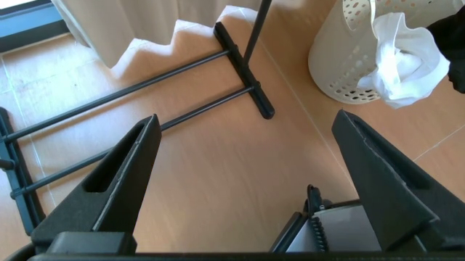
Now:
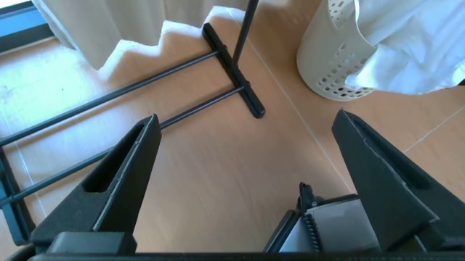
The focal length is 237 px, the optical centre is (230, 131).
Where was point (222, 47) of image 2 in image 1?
[233, 46]
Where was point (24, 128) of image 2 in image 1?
[38, 122]
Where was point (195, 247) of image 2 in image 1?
[200, 245]
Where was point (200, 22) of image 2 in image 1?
[213, 22]
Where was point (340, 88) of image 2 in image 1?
[352, 91]
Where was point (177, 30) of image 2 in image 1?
[189, 29]
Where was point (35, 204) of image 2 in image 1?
[46, 196]
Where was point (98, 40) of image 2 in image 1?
[111, 38]
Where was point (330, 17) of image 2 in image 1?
[345, 18]
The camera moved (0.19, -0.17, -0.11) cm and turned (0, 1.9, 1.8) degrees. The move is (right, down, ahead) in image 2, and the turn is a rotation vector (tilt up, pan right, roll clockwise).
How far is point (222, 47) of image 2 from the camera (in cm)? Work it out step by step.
Same point in image 1: (233, 46)
Lens distortion: small
Corrected for the turn = (233, 46) rotated by (0, -1.9, -1.8) degrees = (222, 46)
Disparity in y = 46 - 47 = -1 px, too small to triangulate
Estimated depth ≈ 84.3 cm
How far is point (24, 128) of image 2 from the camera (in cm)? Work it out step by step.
Same point in image 1: (38, 122)
Lens distortion: small
Corrected for the turn = (38, 122) rotated by (0, -1.9, -1.8) degrees = (24, 128)
Disparity in x = 24 - 24 = 0 px, too small to triangulate
Estimated depth ≈ 69.0 cm
